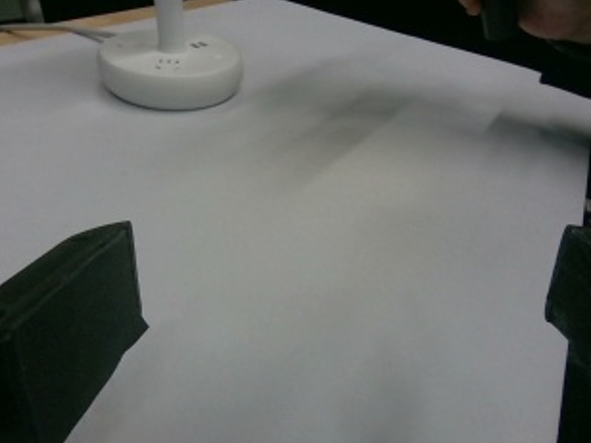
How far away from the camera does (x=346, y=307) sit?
0.20 meters

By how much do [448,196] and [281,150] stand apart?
0.12 meters

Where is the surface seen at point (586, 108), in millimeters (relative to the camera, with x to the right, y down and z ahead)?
(312, -122, 438)

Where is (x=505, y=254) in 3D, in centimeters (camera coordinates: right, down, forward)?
(12.3, 1.9, 24.1)

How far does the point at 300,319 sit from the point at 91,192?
145 millimetres

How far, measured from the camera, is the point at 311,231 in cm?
23.8

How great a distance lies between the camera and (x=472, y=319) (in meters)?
0.20

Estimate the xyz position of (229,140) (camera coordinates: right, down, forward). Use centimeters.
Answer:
(-4.8, -5.9, 30.6)

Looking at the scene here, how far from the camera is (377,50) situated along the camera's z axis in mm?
508

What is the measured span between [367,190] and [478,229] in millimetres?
73

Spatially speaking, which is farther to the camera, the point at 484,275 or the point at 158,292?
the point at 484,275

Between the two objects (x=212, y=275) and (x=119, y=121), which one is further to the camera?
(x=119, y=121)

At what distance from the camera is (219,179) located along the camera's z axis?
0.27m

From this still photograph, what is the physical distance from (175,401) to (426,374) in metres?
0.10

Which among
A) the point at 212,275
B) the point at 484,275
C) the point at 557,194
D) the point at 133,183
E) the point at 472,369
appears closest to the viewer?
the point at 472,369

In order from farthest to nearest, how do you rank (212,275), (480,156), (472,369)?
(480,156) → (212,275) → (472,369)

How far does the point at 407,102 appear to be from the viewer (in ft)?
1.30

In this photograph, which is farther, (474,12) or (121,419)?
(474,12)

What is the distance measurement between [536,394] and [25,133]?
333mm

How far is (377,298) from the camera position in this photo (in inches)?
8.07

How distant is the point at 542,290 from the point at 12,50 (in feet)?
1.55

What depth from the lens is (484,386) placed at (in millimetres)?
173

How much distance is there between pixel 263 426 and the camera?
0.15m
